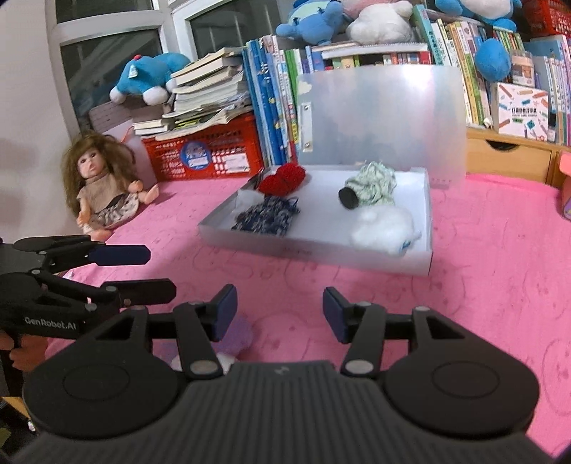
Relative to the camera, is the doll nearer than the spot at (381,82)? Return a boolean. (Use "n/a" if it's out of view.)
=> False
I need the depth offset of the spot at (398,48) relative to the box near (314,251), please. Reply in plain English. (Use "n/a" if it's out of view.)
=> It's 72 mm deeper.
